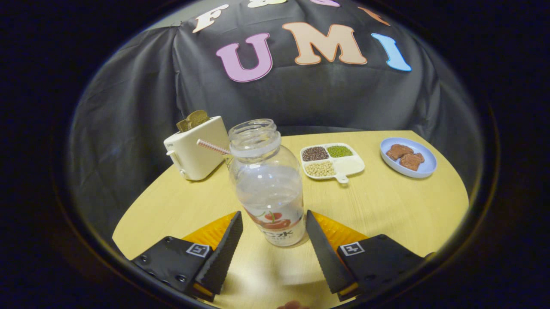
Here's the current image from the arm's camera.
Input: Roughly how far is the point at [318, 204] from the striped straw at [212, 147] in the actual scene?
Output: About 0.242 metres.
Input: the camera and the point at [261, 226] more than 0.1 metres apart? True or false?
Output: True.
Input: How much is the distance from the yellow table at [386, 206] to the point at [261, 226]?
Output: About 0.230 metres.
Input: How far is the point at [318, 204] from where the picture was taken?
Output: About 0.244 metres.
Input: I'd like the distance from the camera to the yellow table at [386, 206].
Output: About 0.192 metres.
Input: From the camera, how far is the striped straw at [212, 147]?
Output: About 0.263 metres.
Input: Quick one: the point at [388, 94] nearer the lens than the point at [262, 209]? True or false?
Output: False.
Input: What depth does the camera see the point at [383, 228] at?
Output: About 0.154 metres.
